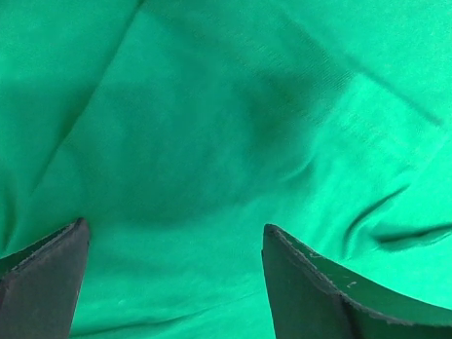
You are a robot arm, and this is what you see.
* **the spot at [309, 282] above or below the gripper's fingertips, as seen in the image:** below
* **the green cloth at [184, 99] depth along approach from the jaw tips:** 3.0 centimeters
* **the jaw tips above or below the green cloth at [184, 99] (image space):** below
